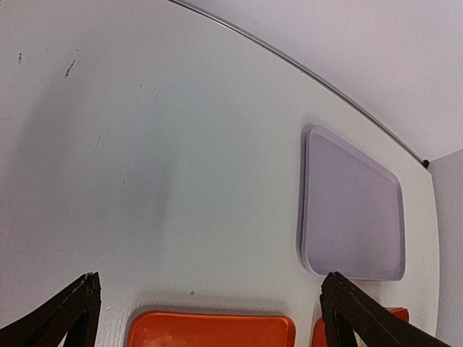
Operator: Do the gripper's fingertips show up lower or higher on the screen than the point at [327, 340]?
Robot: higher
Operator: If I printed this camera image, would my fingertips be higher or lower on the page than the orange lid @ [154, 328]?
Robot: higher
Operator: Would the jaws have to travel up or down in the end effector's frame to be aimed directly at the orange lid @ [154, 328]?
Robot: down
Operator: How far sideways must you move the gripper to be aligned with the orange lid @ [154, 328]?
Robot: 5.0 centimeters left
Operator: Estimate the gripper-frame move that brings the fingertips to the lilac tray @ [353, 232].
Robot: 21.8 centimeters right, 16.4 centimeters down and 20.6 centimeters forward
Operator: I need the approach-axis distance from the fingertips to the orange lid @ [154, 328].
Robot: 4.9 centimeters
